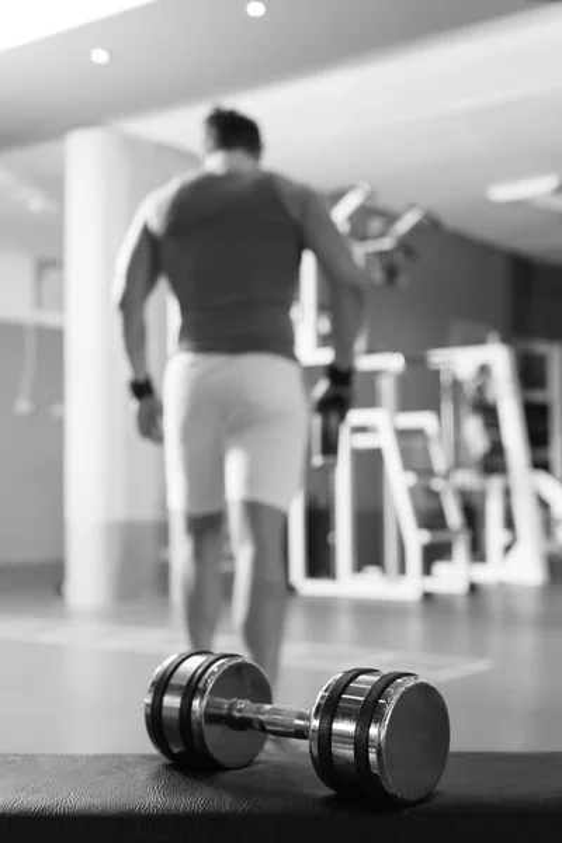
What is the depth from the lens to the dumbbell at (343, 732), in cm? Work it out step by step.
Opposite edges: (144, 711), (449, 744)
Physical size across the line of sight ≈ 36.0 cm
Size in pixels = √((449 − 144)² + (744 − 711)²) = 307 px
Focal length ≈ 1120 px
Distance from the camera = focal length × physical size / size in pixels = 1120 × 36.0 / 307 = 131.3 cm
